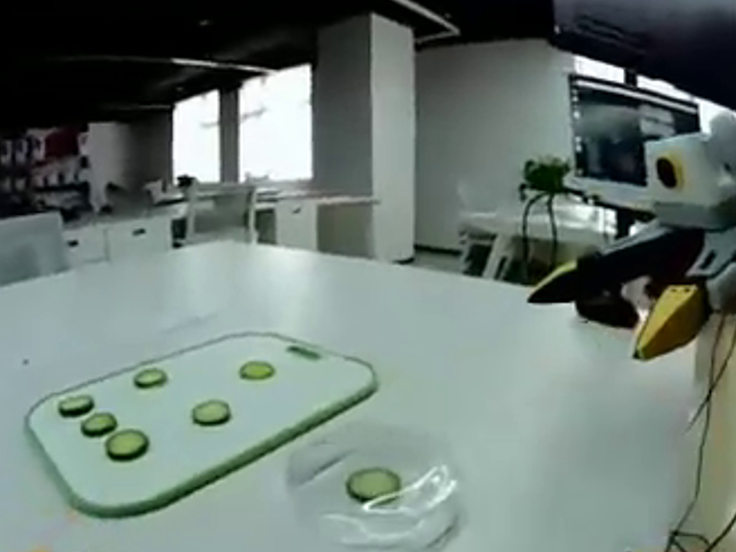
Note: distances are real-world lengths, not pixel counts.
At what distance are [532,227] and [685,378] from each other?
1.794 metres

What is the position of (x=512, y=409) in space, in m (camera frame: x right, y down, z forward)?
(0.122, 0.110, 0.374)

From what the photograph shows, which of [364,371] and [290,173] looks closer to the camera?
[364,371]

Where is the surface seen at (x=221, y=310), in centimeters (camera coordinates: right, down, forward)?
(-20.7, 4.7, 64.6)

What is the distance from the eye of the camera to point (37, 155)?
4.698 meters

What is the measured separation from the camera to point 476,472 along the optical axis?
28.8 centimetres

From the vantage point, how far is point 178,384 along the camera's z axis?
0.398m

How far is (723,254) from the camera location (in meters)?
0.243

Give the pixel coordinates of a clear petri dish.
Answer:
(378,492)

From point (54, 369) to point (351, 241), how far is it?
157.71 inches

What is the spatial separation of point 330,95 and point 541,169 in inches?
103.62

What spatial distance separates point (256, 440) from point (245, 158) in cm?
616.3

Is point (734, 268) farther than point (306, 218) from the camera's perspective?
No

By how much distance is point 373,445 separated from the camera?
1.056 ft

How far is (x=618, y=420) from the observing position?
347mm

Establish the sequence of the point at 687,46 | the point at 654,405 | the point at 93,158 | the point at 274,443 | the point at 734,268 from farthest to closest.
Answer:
1. the point at 93,158
2. the point at 687,46
3. the point at 654,405
4. the point at 274,443
5. the point at 734,268

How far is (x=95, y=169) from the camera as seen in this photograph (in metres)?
5.389

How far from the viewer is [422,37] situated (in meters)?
4.903
